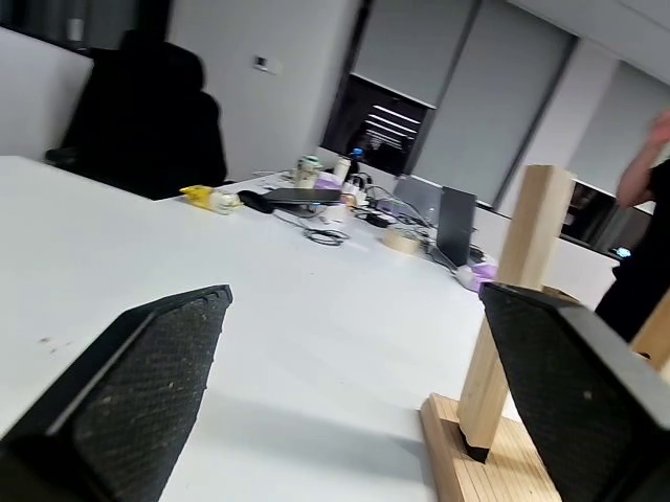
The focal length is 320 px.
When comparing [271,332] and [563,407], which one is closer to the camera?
[563,407]

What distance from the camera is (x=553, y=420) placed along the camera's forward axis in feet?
0.215

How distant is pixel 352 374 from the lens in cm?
31.7

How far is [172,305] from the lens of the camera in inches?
2.76

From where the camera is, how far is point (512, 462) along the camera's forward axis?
0.245 metres

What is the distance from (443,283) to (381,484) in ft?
1.995

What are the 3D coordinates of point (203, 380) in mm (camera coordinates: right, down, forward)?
(-38, 29, 84)

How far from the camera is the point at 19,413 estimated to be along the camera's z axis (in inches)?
6.86

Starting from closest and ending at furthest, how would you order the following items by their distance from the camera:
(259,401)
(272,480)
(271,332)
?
(272,480), (259,401), (271,332)

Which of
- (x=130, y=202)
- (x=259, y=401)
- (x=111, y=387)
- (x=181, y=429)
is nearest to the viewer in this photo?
(x=111, y=387)

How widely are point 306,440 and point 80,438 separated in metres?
0.209

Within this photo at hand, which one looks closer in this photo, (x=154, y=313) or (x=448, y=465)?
(x=154, y=313)

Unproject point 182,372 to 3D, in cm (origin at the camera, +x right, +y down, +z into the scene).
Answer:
(-3.7, 2.3, 7.2)

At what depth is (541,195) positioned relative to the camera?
206mm

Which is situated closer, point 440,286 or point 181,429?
point 181,429

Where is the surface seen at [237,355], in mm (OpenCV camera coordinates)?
(-98, 75, 285)

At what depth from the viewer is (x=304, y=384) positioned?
28.1 cm

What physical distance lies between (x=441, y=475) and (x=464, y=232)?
0.846 meters

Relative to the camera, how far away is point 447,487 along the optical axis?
222mm

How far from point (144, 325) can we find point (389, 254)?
821 mm

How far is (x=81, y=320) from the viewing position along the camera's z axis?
256 millimetres

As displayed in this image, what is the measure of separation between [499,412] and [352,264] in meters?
0.468

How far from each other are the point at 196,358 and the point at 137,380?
0.022 m
